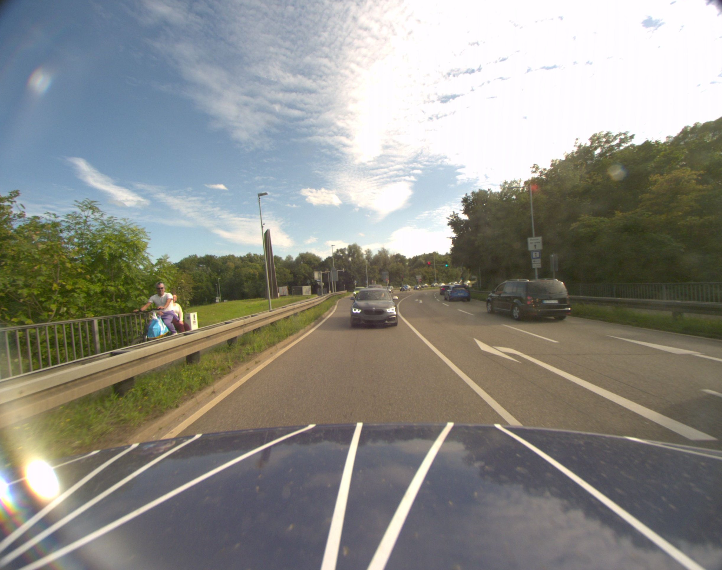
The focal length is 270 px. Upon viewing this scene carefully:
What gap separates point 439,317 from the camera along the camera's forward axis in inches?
509

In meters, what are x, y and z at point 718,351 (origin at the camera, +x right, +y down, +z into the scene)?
(7.67, 1.44, 5.72)

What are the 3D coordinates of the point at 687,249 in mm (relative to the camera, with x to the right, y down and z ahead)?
(15902, -1723, 13082)

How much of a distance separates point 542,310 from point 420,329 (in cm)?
422

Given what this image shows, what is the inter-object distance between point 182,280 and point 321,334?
5244 mm

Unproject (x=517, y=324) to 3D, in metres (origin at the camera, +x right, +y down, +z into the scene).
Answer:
(5.98, 1.52, 10.20)

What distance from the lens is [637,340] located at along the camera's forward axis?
709 centimetres

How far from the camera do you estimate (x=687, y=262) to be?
39.9ft

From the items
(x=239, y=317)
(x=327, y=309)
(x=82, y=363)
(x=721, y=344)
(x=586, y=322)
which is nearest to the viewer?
(x=82, y=363)

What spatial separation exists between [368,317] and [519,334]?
5.05 metres

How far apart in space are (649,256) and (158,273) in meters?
20.0

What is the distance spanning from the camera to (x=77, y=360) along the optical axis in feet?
18.7

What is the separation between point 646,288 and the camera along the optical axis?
13.1 m

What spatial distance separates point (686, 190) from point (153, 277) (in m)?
23.3

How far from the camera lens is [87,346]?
20.5ft

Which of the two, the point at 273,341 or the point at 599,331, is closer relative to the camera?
the point at 273,341

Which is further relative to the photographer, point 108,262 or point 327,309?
point 327,309

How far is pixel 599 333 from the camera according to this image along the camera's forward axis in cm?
815

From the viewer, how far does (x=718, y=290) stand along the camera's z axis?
10.6 m

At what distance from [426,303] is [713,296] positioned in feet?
46.5

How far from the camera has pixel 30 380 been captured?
5.46 meters

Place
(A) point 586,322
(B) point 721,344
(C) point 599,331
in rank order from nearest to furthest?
(B) point 721,344 → (C) point 599,331 → (A) point 586,322

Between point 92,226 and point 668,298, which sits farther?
point 668,298
